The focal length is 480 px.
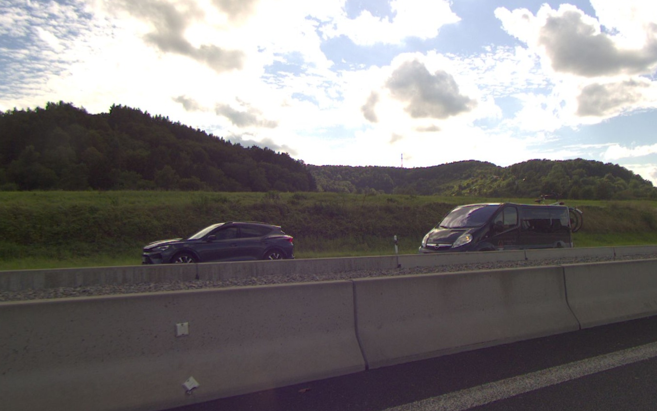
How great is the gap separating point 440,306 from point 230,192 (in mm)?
28206

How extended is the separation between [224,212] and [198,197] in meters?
3.15

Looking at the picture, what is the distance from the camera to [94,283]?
5704mm

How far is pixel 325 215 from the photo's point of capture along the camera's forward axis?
28.3 metres

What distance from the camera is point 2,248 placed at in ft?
60.4

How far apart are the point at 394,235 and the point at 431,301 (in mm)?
19894

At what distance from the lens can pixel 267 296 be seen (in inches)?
164

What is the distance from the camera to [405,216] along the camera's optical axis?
3138 cm

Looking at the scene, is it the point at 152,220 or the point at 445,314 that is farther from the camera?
the point at 152,220

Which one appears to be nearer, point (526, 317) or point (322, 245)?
point (526, 317)

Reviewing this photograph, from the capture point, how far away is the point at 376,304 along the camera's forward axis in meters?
4.88

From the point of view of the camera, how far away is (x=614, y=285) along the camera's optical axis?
7246mm

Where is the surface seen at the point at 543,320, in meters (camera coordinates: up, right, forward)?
(-1.41, 2.73, 6.05)

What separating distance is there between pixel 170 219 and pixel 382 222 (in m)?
12.9

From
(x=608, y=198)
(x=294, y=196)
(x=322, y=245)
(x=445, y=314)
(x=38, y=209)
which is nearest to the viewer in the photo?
(x=445, y=314)

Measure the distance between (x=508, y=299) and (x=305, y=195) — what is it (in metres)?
28.5

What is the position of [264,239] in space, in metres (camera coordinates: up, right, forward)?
(-0.95, -1.88, 13.90)

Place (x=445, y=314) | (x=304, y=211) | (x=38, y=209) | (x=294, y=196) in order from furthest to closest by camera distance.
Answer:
1. (x=294, y=196)
2. (x=304, y=211)
3. (x=38, y=209)
4. (x=445, y=314)

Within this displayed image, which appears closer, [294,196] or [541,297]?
[541,297]

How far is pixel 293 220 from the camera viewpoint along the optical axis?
87.3 ft

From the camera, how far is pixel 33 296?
180 inches

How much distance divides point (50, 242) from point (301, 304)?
19467mm

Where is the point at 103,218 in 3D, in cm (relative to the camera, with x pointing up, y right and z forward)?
(-56, -1048, 2196)
